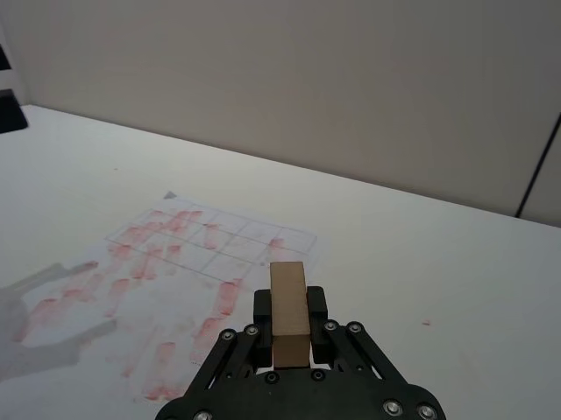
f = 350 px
**Question:** The spot at pixel <159, 115> vs the spot at pixel <28, 336>: how much deeper into the scene is the first, in centimetres? Reply in plain English.
**Answer:** 33.4 cm farther.

**Question:** Which one is more distant from the lens: the spot at pixel <536, 282> or the spot at pixel <337, 367>? Reply in plain English.
**Answer:** The spot at pixel <536, 282> is further away.

**Question:** i need the depth for the spot at pixel <166, 395>
[centimetres] Reply in plain English.
**Answer:** It's about 21.7 cm away.

**Question:** Camera distance of the spot at pixel <273, 228>, in centimetres? Reply in plain English.
**Answer:** 36.9 cm or so.

**Question:** Find the depth of the spot at pixel <532, 52>. [centimetres] Reply in plain English.
**Answer:** About 31.5 cm.

